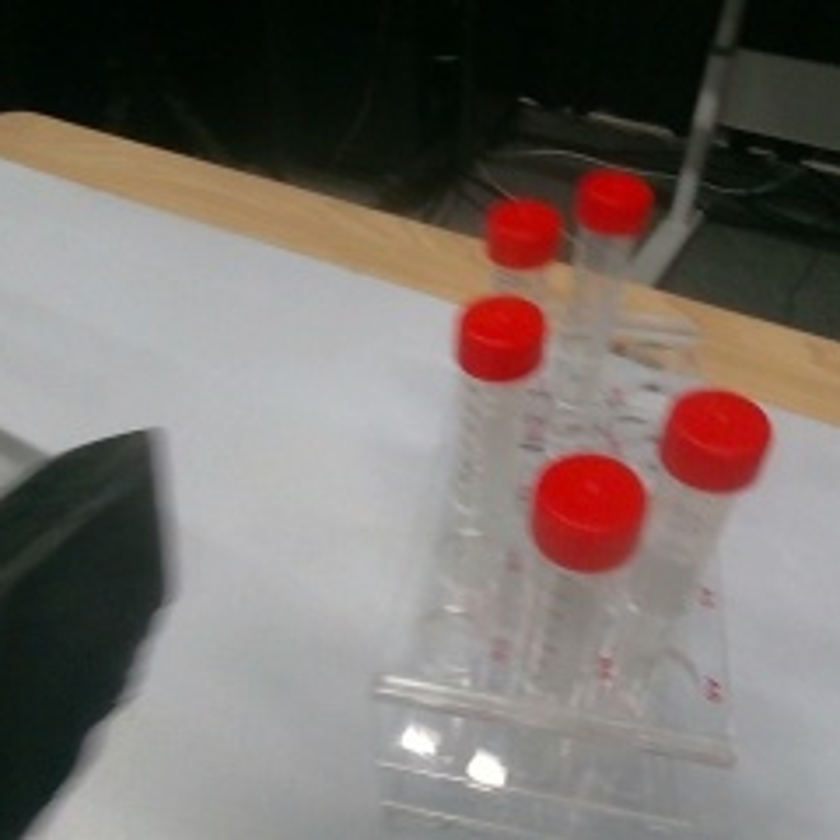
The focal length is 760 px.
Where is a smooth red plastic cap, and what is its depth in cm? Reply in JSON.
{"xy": [502, 323], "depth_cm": 17.1}
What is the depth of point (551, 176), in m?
1.85
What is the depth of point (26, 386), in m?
0.34
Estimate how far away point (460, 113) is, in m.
1.64
